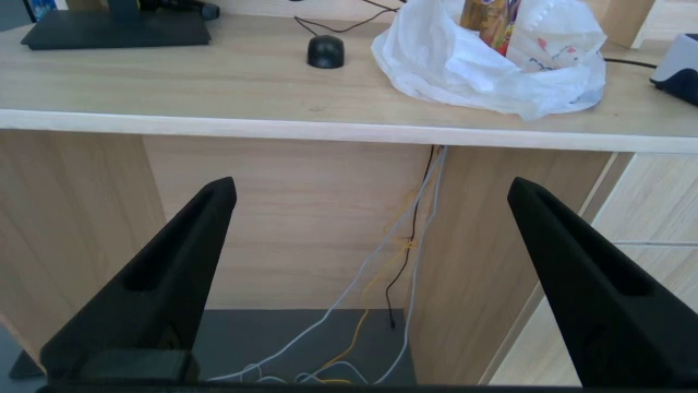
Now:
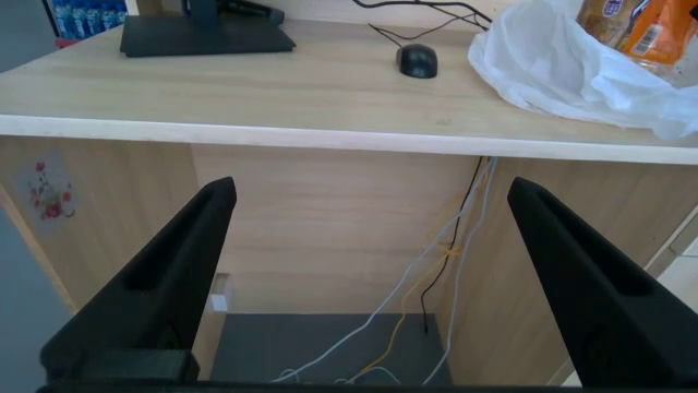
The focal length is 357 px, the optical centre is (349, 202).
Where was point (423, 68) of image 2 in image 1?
[327, 58]
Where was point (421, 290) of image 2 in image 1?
[384, 285]
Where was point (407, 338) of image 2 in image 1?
[371, 333]
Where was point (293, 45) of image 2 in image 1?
[209, 38]
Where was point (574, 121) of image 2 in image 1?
[459, 107]
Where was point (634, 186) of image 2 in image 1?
[546, 174]
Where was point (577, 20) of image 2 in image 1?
[464, 7]
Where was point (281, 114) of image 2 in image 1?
[161, 102]
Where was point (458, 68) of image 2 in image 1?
[371, 58]
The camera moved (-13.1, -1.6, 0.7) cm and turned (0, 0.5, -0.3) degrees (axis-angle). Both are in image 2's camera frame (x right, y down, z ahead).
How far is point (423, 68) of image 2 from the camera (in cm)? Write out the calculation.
In image 1: (327, 58)
Lens distortion: small
Without the rotation = (327, 58) rotated by (0, -0.5, 0.3) degrees = (325, 58)
Shift in x = 325 - 423 = -98 px
Pixels from centre = 325 - 349 = -24 px
Depth = (focal length * move right - pixels from centre * move ahead) / shift = (357 * (-13.1) - (-24) * 0.7) / (-98) = (-4676.7 - (-16.8)) / (-98) = -4659.9 / (-98) = 47.5 cm
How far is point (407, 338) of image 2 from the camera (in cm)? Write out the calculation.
In image 1: (371, 333)
Lens distortion: small
Without the rotation = (371, 333) rotated by (0, -0.5, 0.3) degrees = (367, 333)
Shift in x = 367 - 407 = -40 px
Pixels from centre = 367 - 349 = 18 px
Depth = (focal length * move right - pixels from centre * move ahead) / shift = (357 * (-13.1) - 18 * 0.7) / (-40) = (-4676.7 - 12.6) / (-40) = -4689.3 / (-40) = 117.2 cm
